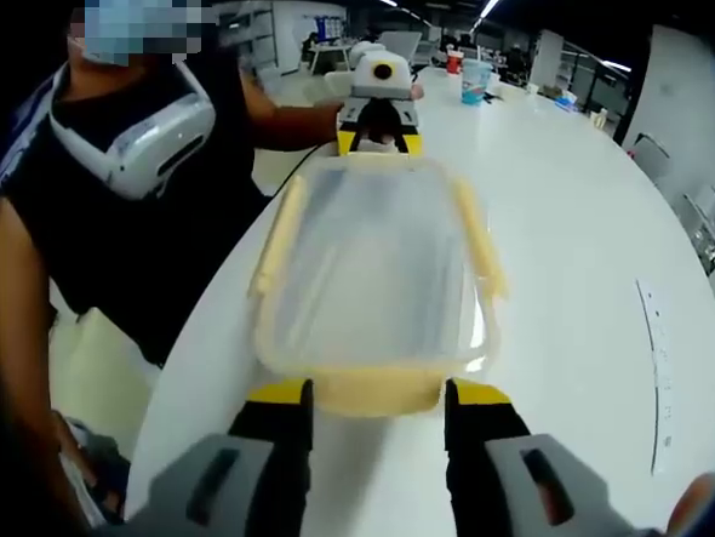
Operator: In three-dimensional space, how far apart are the surface at (362, 297) and the surface at (423, 268)?
Robot: 0.067 m or so.
Operator: Compared with the surface at (488, 176), is the surface at (423, 268) closer to the camera? Yes or no?
Robot: yes
Operator: Tell me how far into the scene the surface at (362, 297) sits, measured from the camera.
Robot: It's 0.221 m away.
Operator: What depth does the camera see the surface at (324, 261) at?
Robot: Close to 0.245 m.
Operator: I need the actual distance from the surface at (349, 458) to the surface at (488, 176), not the on-screen one.
Robot: The distance is about 0.423 m.
